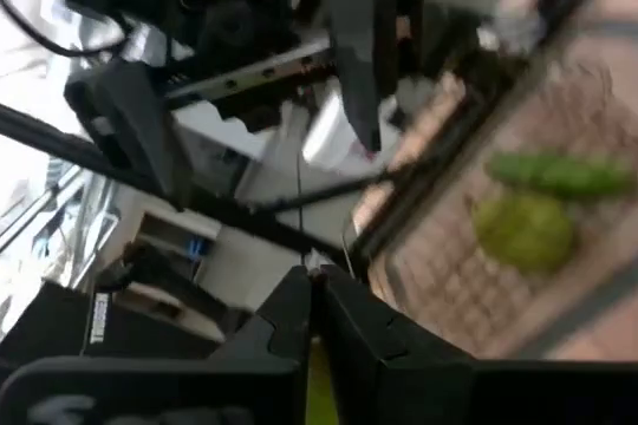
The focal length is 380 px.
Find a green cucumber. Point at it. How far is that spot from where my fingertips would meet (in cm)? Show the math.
Where the fingertips would meet: at (311, 279), depth ≈ 10.9 cm
Green cucumber: at (558, 175), depth ≈ 35.3 cm
Ahead = object depth − fingertip depth = 35.3 − 10.9 = 24.4 cm
Right of the fingertips ≈ 25.5 cm
Down from the fingertips ≈ -5.5 cm
Straight-line distance = √(ahead² + right² + down²) = √(24.4² + 25.5² + (-5.5)²) = 35.7 cm
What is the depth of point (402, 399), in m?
0.050
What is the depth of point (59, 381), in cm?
3.4
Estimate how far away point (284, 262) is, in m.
3.707
